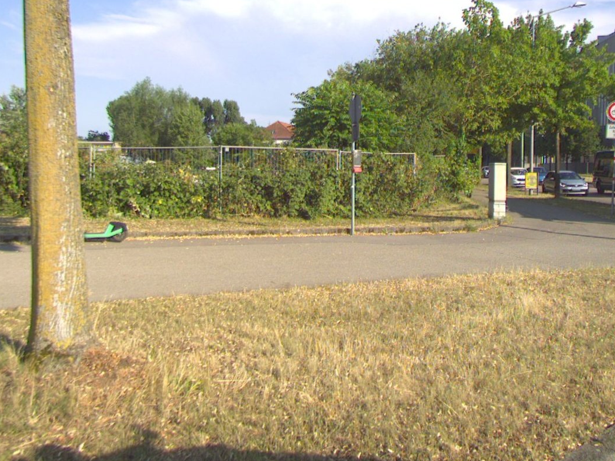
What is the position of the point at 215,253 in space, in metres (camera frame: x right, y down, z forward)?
(-1.40, 0.32, 8.90)

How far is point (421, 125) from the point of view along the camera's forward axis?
2164cm

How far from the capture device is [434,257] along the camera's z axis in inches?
360

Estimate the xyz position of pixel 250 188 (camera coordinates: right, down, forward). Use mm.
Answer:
(-1592, -1159, 16320)

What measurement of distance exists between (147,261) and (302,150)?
12.0m

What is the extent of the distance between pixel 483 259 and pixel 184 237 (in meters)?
5.11

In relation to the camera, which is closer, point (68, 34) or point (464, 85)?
point (68, 34)

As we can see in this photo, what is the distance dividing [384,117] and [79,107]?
17.0m

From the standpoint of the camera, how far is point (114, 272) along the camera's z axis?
291 inches

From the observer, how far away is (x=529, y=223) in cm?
1473

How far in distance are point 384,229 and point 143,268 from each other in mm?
6000

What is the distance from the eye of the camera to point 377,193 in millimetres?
17282

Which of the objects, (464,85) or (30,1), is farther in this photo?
(464,85)

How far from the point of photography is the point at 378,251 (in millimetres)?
9529

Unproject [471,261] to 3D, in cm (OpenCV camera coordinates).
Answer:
(246, 45, 877)

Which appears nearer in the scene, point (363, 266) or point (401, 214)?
point (363, 266)

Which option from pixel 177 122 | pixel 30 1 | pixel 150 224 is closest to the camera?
pixel 30 1

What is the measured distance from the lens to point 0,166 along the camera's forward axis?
53.2ft

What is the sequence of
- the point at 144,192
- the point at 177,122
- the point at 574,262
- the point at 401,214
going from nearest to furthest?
the point at 574,262, the point at 144,192, the point at 401,214, the point at 177,122

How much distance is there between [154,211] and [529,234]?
9.24 metres

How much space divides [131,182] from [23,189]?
3297 millimetres

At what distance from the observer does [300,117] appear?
20.6 meters

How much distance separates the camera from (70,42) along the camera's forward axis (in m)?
3.79
